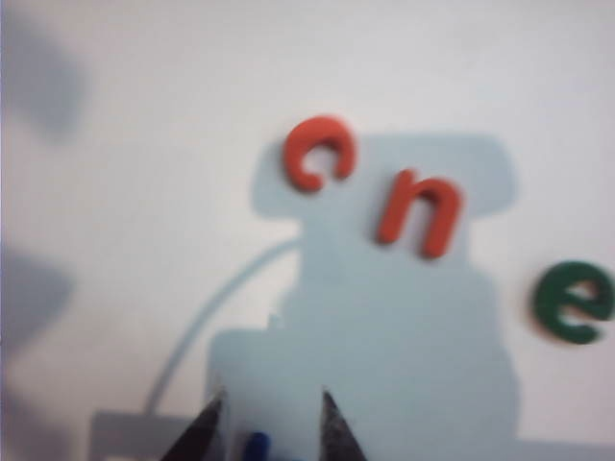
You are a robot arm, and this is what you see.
depth from camera for pixel [535, 81]
Use a full sentence. Pixel [535, 81] sits 13.3 centimetres from the camera.
Distance of pixel [536, 318] relative to pixel [120, 142]? Use a full sentence. The estimated distance from pixel [536, 318] to pixel [120, 142] is 14.7 centimetres.
what is distance between pixel [335, 115] and pixel [582, 349]
Use a full sentence. Between pixel [335, 115] and pixel [582, 349], the distance is 10.4 centimetres.
Compute the depth of pixel [120, 142] in camera coordinates. Use a full sentence. Pixel [120, 142] has a depth from the camera of 15.3 centimetres.
Find the depth of pixel [536, 318]. Use a full sentence. By my estimate, pixel [536, 318] is 13.2 centimetres from the camera.
Is pixel [546, 231] less than 29 centimetres from the camera? Yes
How distant is pixel [546, 231] from pixel [535, 81]? Use a full sentence. Pixel [535, 81] and pixel [546, 231] sit about 4.6 centimetres from each other.
